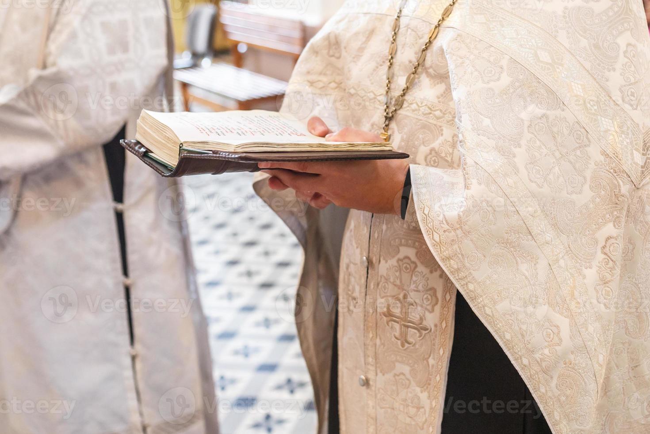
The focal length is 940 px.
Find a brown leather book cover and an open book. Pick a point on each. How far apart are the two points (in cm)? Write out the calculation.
Brown leather book cover: pixel (242, 159), depth ≈ 98.6 cm
Open book: pixel (233, 135), depth ≈ 105.9 cm
Gap in the image plane ≈ 3.6 cm
Depth gap = 105.9 − 98.6 = 7.3 cm
Total distance = √(gap in the image plane² + depth gap²) = √(3.6² + 7.3²) = 8.1 cm
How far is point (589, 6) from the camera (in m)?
1.09
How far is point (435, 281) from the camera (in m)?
1.18
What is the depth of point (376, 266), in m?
1.24
